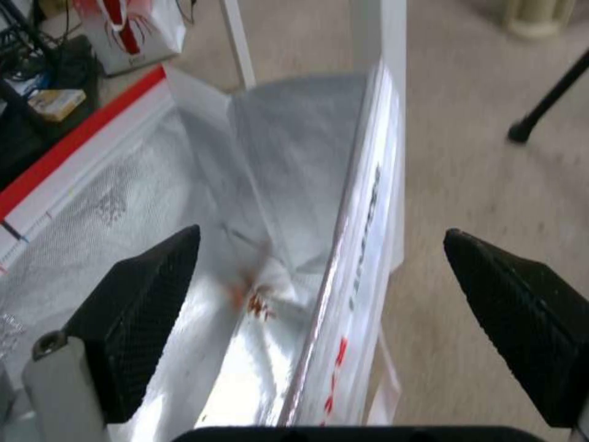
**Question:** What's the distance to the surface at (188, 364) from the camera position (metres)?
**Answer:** 0.362 m

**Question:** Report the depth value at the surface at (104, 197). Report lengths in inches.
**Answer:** 9.7 in

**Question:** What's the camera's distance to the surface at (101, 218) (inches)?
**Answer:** 9.9 in

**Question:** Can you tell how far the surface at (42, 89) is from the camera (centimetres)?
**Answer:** 89.4 cm

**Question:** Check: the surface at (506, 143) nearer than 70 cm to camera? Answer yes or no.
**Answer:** Yes

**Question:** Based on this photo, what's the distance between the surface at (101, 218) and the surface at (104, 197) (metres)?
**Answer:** 0.014 m

